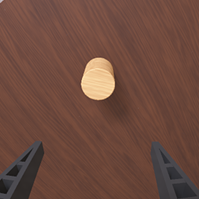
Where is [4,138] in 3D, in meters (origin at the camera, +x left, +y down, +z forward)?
(0.179, 0.076, 0.366)

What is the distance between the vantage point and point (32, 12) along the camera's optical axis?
27.5cm

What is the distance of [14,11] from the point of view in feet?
0.90

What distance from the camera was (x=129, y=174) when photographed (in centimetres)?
39.3

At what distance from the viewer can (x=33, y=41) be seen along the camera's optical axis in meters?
0.29

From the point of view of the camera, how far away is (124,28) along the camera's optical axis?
282 millimetres

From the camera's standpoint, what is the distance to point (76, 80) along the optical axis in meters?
0.32

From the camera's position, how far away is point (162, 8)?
10.57 inches

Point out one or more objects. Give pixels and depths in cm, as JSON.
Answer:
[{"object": "cylinder", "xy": [98, 79], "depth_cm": 25.3}]

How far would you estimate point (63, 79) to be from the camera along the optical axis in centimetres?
31.6
